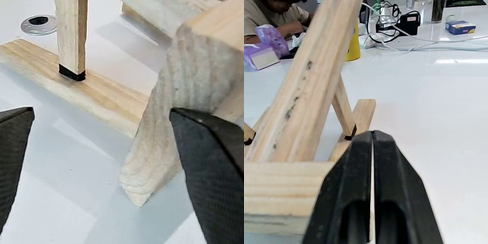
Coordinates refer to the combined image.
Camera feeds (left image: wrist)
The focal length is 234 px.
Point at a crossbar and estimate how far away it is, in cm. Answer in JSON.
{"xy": [69, 12], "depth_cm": 17.7}
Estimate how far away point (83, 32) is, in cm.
19.1
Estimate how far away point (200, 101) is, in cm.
8.8
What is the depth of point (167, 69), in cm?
9.4
